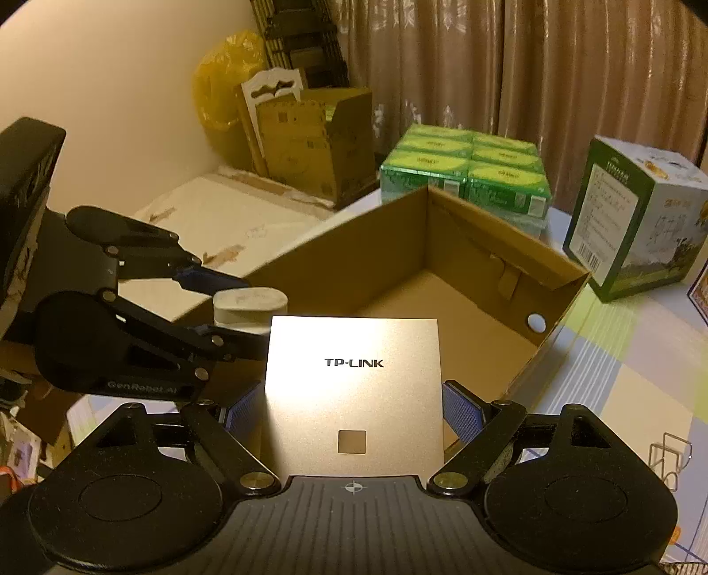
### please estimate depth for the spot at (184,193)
Depth: 1347 mm.

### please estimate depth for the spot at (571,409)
Depth: 77 mm.

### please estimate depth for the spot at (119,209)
Depth: 1221 mm.

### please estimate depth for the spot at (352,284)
Depth: 375 mm.

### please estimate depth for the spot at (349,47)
Depth: 1427 mm.

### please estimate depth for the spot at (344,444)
Depth: 125 mm.

